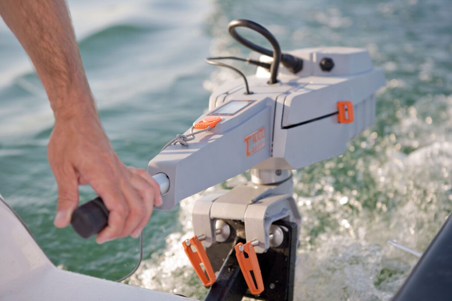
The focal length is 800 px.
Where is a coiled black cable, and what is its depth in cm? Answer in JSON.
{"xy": [257, 47], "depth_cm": 144.5}
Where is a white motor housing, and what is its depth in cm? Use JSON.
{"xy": [276, 120], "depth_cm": 134.4}
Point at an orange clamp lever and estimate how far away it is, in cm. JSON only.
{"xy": [250, 266], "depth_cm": 127.3}
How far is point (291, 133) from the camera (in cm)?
135.2
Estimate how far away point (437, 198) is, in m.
1.863
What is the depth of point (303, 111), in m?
1.371
